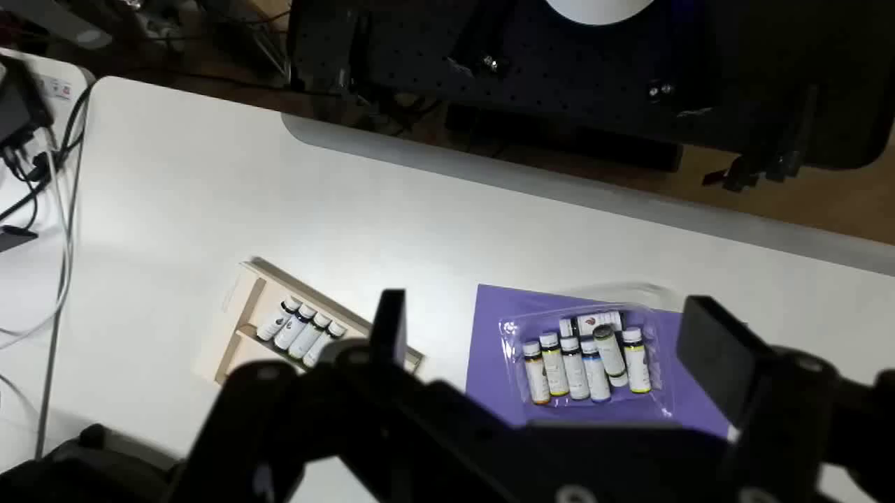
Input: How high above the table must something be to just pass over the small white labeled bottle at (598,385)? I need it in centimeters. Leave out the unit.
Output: 2.6
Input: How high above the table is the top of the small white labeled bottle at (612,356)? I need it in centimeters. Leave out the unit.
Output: 3.9
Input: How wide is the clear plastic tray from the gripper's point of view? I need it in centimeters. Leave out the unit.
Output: 13.1
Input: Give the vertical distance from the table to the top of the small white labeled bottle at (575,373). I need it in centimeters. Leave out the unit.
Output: 2.7
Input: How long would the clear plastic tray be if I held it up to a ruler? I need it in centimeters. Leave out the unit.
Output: 19.9
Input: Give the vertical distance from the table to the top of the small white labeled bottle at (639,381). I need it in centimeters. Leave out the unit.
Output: 2.5
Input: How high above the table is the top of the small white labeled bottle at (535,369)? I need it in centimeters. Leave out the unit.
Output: 2.4
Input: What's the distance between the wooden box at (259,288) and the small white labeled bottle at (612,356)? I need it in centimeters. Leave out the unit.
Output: 47.7
